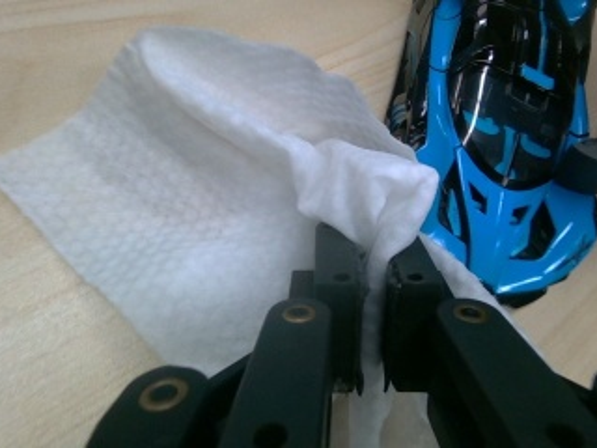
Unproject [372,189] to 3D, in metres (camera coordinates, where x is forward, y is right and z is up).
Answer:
(0.087, 0.016, 0.007)

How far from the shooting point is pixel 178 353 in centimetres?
8.8

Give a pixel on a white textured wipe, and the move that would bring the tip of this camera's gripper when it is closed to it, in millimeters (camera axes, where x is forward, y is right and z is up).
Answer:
(159, 187), offset (-15, -49, 16)

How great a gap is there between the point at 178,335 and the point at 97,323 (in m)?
0.023

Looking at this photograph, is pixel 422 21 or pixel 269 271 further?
pixel 422 21

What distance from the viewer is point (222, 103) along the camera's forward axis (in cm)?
10.3

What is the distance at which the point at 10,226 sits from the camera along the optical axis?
0.328 ft

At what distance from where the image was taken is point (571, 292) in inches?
5.31

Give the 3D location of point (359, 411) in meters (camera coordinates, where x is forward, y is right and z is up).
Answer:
(0.087, 0.013, -0.041)

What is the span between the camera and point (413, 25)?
5.77 inches

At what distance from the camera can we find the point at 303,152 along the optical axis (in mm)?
97

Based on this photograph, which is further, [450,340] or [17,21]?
[17,21]

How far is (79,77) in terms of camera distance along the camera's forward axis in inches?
4.58

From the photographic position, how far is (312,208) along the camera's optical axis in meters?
0.094

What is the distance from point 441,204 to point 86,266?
0.303 ft

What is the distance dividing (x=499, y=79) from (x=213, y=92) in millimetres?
82

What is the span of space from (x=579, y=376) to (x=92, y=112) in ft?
0.550

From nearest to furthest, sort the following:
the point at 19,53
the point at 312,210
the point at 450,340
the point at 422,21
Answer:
the point at 450,340
the point at 312,210
the point at 19,53
the point at 422,21
